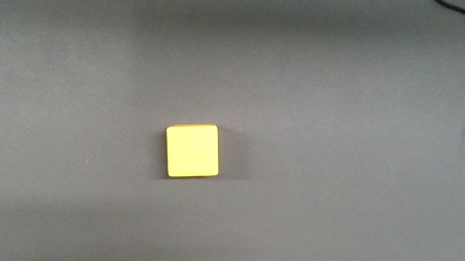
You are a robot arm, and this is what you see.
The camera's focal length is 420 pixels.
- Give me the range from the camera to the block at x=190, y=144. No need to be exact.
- 41 cm
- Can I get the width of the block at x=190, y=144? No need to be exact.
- 5 cm
